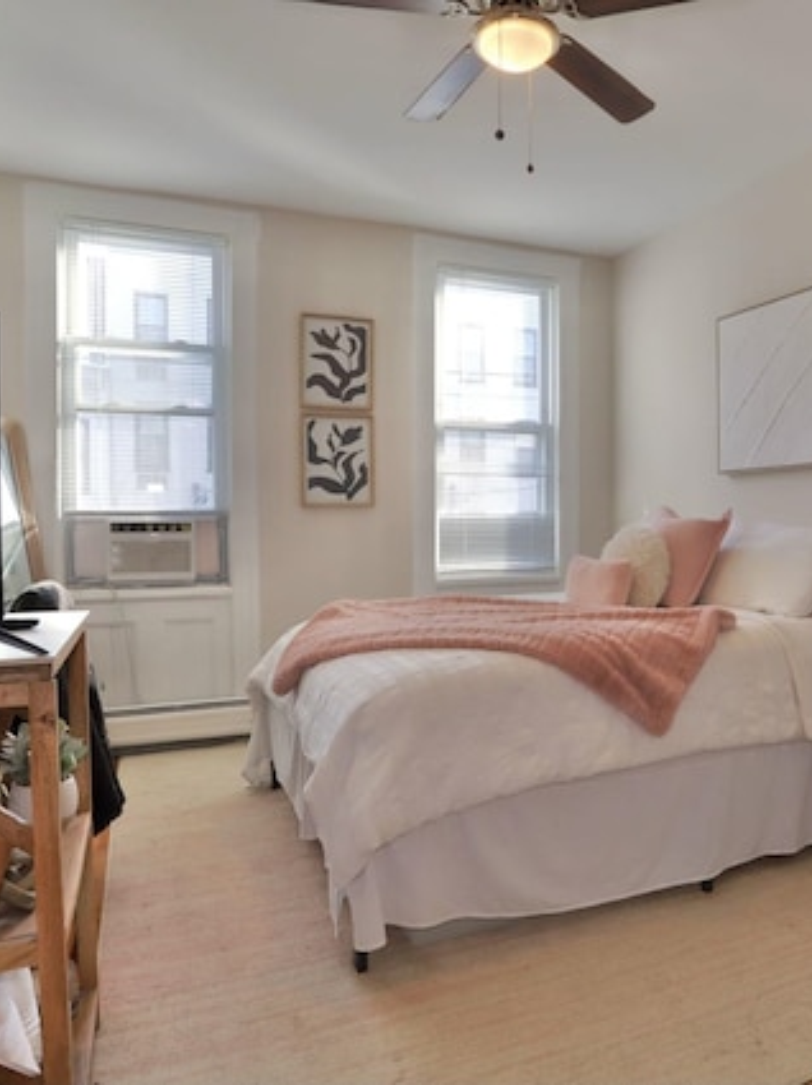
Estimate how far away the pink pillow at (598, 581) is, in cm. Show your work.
Endpoints: (565, 581), (632, 581)
True size ~ 27.5 cm
Size in the image = 632 - 565 = 67 px
Focal length ~ 770 px
Depth = focal length * true size / size in the image = 770 * 27.5 / 67 = 316.0 cm
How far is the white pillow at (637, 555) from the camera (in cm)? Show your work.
Endpoints: (636, 522), (635, 607)
True size ~ 35.0 cm
Size in the image = sqrt((636 - 635)**2 + (607 - 522)**2) = 85 px
Depth = focal length * true size / size in the image = 770 * 35.0 / 85 = 317.1 cm
